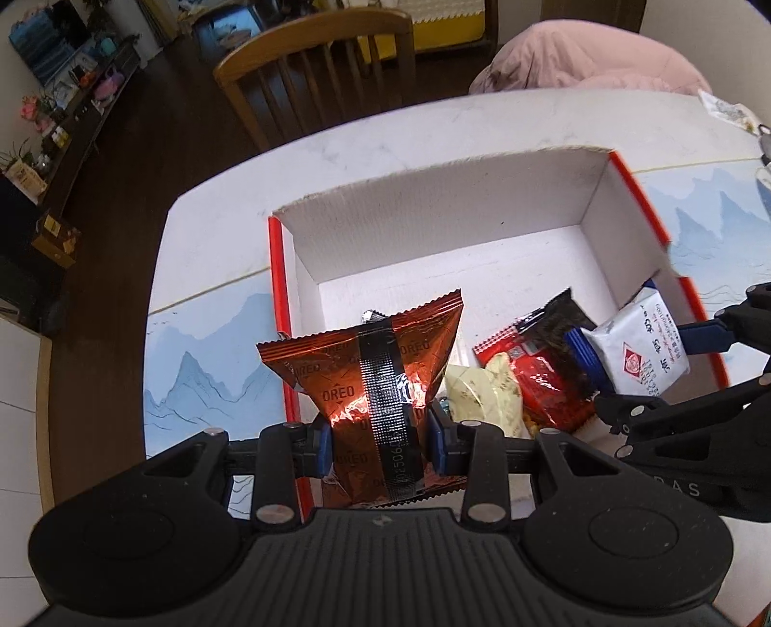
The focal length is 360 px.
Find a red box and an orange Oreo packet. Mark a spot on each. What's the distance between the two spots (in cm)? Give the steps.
Red box: at (452, 227), depth ≈ 30.4 cm
Orange Oreo packet: at (374, 374), depth ≈ 12.9 cm
Offset across the image ≈ 12.0 cm
Depth offset = 30.4 - 12.9 = 17.5 cm
Total distance = √(offset across the image² + depth offset²) = √(12.0² + 17.5²) = 21.2 cm
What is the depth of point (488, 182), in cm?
26.1
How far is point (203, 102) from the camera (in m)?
1.88
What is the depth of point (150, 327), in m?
0.36
